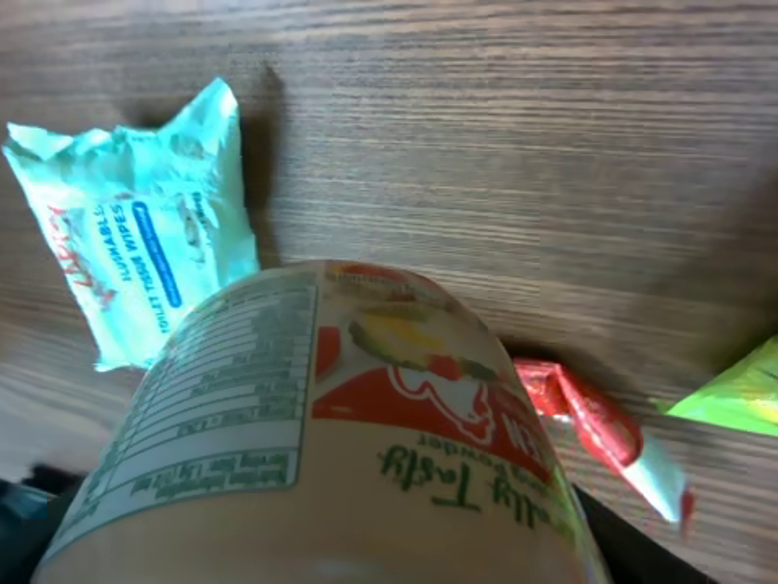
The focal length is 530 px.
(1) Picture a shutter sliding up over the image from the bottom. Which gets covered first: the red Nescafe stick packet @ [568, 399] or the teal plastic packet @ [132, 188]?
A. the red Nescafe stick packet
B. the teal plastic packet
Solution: A
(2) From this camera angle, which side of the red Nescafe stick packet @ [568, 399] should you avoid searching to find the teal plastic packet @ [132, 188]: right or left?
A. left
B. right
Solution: B
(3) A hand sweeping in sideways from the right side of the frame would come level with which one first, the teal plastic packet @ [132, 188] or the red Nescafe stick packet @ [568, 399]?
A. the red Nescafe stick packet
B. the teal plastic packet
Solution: A
